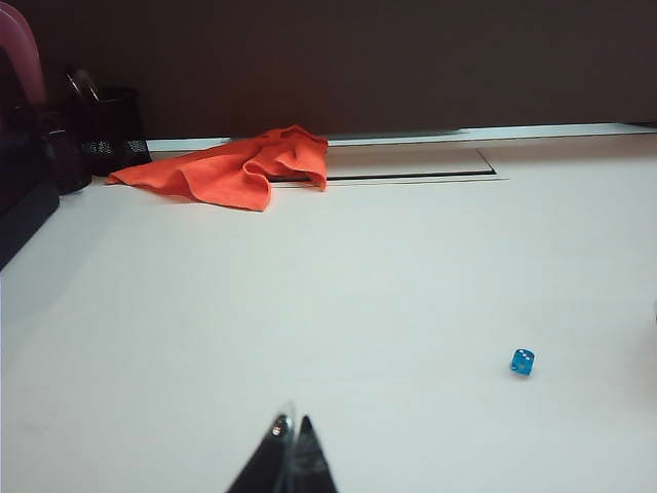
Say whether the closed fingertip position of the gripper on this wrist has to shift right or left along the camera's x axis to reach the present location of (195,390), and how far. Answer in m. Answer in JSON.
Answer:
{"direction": "left", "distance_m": 0.081}

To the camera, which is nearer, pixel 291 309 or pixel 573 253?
pixel 291 309

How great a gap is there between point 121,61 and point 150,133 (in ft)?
0.33

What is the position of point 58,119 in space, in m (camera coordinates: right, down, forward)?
(-0.330, -0.151, 0.553)

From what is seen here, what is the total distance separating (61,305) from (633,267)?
1.568 ft

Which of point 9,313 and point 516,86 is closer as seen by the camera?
point 9,313

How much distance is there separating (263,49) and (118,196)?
0.871 ft

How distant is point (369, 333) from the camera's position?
33.8 centimetres

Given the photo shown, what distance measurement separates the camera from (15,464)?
0.26 m

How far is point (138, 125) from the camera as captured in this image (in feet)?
2.11

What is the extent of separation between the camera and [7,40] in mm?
535

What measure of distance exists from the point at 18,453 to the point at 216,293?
0.17m

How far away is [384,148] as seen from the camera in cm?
68.5

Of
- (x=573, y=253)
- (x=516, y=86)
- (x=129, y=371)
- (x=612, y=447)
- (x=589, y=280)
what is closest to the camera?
(x=612, y=447)

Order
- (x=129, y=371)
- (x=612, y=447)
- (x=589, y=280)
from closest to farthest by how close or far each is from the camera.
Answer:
(x=612, y=447) → (x=129, y=371) → (x=589, y=280)

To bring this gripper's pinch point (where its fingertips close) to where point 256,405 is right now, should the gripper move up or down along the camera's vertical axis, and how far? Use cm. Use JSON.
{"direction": "down", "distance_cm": 5.8}

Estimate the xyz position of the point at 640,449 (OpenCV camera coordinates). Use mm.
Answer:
(162, 108, 250)

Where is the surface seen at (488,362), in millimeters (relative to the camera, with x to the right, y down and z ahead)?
(100, 76, 309)

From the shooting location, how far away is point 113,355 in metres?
0.33

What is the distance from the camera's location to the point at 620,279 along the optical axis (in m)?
0.38

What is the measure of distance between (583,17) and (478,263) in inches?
16.10

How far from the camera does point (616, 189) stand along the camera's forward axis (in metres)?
0.53

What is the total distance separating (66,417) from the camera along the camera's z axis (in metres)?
0.28

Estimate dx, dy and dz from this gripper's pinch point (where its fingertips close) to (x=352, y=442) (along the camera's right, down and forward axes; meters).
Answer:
(0.018, 0.071, 0.166)

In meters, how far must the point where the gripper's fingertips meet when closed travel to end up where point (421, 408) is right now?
0.20

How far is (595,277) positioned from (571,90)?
37.4 cm

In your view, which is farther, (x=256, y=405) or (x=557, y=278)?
(x=557, y=278)
